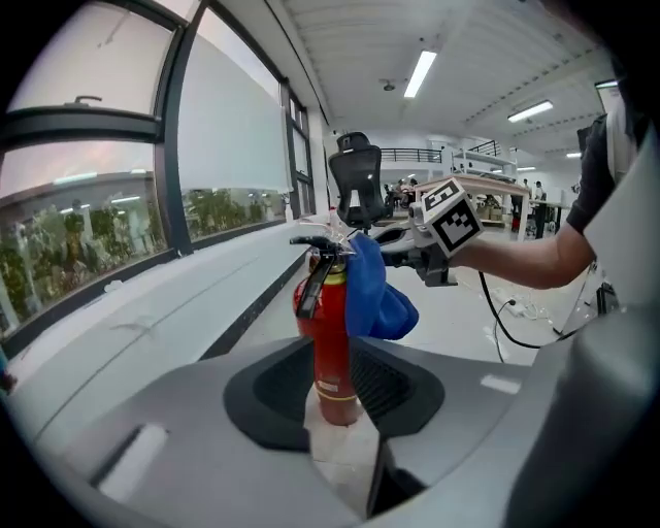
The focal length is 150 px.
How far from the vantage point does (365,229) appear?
1.653 metres

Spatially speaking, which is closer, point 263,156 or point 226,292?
point 226,292

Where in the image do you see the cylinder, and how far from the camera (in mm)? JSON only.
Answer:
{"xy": [330, 352], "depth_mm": 183}

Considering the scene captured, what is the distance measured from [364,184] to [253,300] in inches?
51.05

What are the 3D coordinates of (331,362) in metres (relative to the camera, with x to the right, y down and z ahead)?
(0.005, 0.138, 0.189)

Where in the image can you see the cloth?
(371, 294)

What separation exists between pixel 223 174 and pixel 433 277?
1313 millimetres

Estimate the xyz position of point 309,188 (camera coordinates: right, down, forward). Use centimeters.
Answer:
(-34.5, -140.2, 282.8)

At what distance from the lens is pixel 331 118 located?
3139 millimetres

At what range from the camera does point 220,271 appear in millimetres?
554

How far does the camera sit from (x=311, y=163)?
8.894ft

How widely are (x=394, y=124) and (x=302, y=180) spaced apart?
128.58 inches

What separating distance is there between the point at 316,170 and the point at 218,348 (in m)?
3.080

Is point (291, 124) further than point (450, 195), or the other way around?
point (291, 124)

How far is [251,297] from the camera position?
739 mm

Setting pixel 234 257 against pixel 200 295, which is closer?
pixel 200 295

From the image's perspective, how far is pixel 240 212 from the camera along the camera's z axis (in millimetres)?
1141

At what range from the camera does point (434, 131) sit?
3160mm

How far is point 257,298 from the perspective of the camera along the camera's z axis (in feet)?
2.580
